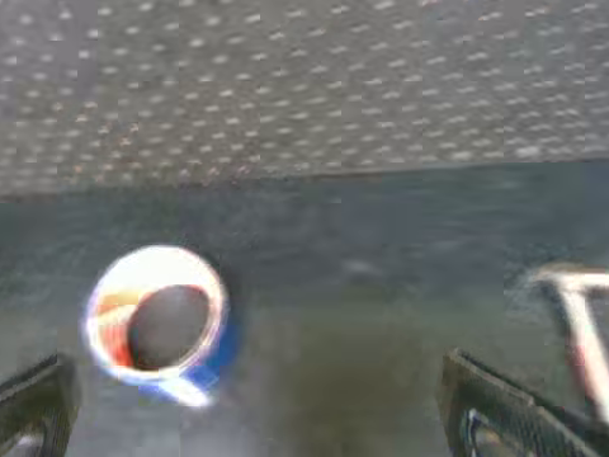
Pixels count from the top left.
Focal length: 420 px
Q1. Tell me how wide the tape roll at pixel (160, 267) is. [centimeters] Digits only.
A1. 10

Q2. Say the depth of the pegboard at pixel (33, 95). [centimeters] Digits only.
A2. 30

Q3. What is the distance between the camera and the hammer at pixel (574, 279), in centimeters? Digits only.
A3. 27

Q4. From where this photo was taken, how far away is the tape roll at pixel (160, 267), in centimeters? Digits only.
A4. 29

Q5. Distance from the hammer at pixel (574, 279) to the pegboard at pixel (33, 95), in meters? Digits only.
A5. 0.40

